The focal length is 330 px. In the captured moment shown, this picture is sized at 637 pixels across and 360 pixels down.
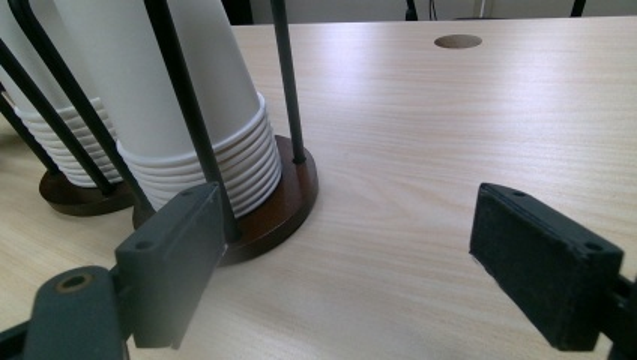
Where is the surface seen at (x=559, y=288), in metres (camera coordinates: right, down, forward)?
(0.049, 0.022, 0.066)

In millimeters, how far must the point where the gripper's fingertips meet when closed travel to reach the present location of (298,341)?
61

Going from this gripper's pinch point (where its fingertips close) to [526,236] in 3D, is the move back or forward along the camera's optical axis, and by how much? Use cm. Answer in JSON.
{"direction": "back", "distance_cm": 3.8}

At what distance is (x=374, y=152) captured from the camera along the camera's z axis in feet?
0.717

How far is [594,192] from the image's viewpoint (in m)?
0.167

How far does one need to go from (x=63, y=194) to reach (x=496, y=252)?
0.245m

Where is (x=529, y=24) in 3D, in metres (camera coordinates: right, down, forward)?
(0.245, -0.179, 0.374)

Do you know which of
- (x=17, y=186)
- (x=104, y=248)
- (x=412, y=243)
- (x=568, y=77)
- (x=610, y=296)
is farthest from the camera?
(x=568, y=77)

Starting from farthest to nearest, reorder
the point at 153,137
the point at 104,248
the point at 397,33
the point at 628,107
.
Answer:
the point at 397,33 → the point at 628,107 → the point at 104,248 → the point at 153,137

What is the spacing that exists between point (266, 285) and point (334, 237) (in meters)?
0.041

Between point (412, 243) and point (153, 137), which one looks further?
point (412, 243)

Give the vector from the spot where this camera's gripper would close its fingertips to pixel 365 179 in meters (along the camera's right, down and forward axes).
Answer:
(0.020, -0.007, 0.086)

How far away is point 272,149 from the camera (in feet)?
0.579

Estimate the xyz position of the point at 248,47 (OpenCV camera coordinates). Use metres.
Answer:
(-0.095, -0.182, 0.447)

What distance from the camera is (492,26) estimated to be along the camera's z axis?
38.7 cm

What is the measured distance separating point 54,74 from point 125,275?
0.120 metres

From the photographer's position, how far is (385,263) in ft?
0.494

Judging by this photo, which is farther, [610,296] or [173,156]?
[173,156]

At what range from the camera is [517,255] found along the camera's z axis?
0.254 feet

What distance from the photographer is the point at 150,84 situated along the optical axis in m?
0.124

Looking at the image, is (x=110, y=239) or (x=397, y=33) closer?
(x=110, y=239)

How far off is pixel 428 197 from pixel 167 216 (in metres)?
0.141

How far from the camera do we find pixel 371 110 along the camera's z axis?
0.264 metres

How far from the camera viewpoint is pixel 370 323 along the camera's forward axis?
0.130 m

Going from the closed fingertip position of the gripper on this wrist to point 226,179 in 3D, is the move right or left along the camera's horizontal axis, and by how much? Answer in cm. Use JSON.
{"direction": "left", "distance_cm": 5.2}

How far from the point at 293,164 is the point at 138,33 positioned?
10.7 centimetres

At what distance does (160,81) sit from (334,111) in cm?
16.5
